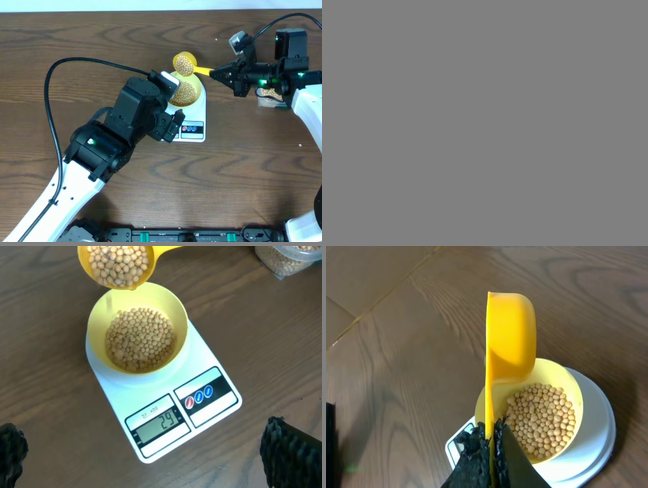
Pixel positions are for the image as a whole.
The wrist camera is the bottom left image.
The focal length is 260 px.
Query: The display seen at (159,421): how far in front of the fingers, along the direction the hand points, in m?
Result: 0.178 meters ahead.
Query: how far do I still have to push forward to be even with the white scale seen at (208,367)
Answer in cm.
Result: 22.3 centimeters forward.
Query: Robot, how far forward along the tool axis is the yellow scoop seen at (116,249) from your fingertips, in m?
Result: 0.148 meters forward.
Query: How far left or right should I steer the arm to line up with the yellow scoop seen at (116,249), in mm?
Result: Looks like 21 millimeters left.
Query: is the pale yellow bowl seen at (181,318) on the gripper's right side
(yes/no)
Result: Yes.
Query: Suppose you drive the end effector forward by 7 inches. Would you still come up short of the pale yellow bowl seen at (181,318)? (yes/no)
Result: Yes.
